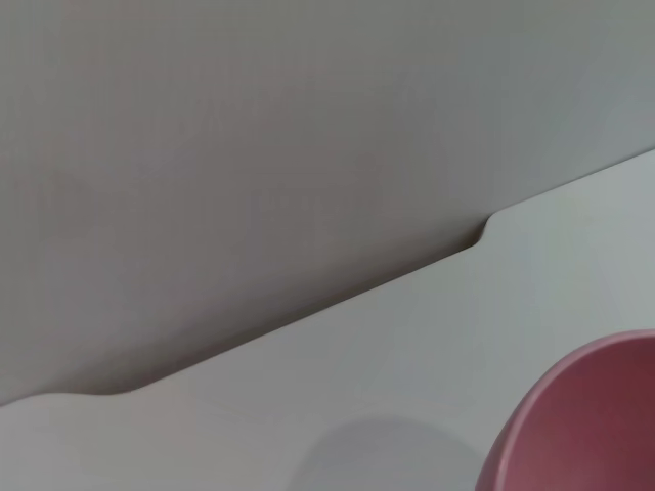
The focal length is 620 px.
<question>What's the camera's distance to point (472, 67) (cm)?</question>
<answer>40.4</answer>
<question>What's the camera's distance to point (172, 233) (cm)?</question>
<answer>34.6</answer>
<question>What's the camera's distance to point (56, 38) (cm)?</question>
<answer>23.8</answer>
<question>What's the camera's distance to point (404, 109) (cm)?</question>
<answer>39.3</answer>
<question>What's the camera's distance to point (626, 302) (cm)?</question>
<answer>50.9</answer>
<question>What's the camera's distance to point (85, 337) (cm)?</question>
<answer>36.2</answer>
